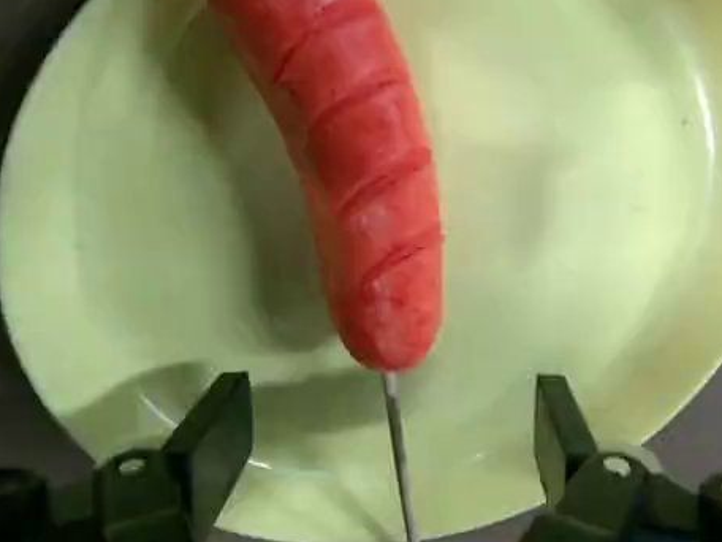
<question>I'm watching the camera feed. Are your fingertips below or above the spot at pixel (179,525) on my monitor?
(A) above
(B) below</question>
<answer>(A) above</answer>
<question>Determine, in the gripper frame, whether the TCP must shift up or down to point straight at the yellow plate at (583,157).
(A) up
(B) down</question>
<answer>(A) up</answer>
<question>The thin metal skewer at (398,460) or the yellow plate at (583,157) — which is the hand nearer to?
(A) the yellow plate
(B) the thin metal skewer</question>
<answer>(B) the thin metal skewer</answer>
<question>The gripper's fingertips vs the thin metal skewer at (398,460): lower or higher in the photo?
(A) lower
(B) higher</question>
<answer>(B) higher</answer>
